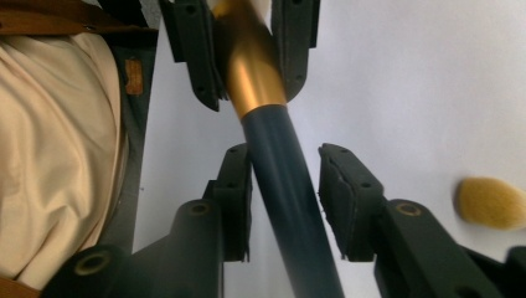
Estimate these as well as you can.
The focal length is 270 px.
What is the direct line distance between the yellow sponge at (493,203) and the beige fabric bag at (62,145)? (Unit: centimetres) 33.7
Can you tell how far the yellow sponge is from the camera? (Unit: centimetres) 14.8
